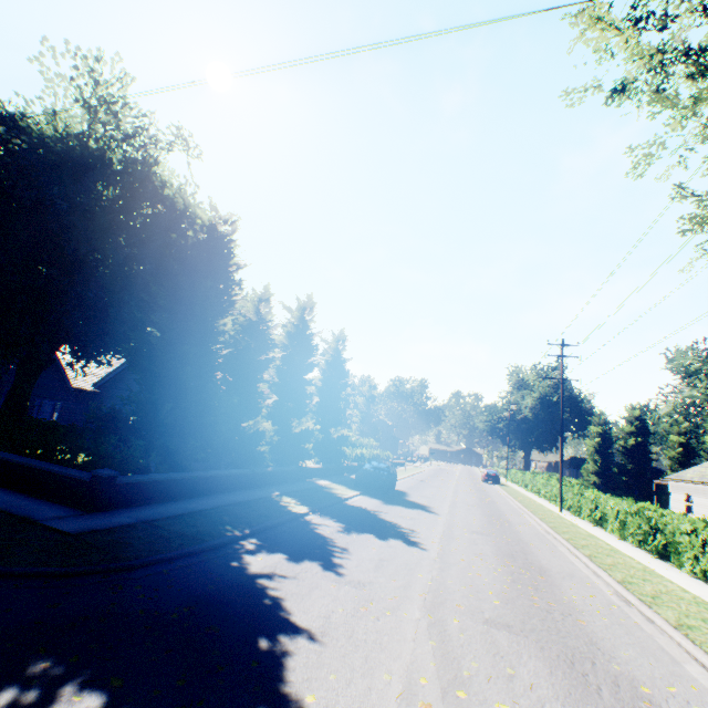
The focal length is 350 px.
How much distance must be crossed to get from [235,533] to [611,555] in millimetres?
12713

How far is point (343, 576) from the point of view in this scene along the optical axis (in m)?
7.06

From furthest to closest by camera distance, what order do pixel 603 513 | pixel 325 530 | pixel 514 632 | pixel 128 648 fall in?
pixel 603 513 → pixel 325 530 → pixel 514 632 → pixel 128 648

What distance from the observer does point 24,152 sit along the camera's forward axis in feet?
31.3

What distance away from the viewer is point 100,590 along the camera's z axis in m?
5.12

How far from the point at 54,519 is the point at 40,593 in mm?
3437

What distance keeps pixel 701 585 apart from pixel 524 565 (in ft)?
17.6

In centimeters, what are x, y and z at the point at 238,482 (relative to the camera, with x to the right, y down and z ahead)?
(-457, 510, 1401)

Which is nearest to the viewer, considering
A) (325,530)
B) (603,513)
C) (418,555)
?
(418,555)

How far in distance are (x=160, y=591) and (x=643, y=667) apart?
739cm

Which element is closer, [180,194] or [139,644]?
[139,644]

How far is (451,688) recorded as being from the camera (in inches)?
163

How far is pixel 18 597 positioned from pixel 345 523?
8382mm

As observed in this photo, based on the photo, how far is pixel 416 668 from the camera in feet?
14.5

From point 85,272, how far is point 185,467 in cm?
750

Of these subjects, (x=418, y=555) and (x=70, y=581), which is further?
(x=418, y=555)

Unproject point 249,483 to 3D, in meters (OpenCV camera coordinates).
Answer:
(-4.36, 5.42, 14.75)

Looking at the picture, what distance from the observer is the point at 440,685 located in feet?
13.7

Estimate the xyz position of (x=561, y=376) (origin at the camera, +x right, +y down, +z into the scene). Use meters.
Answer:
(14.79, 1.62, 25.25)

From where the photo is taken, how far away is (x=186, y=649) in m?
4.11

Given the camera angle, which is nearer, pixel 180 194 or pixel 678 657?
pixel 678 657

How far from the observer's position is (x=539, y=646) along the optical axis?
5.49 meters

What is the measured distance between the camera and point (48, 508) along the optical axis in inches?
322
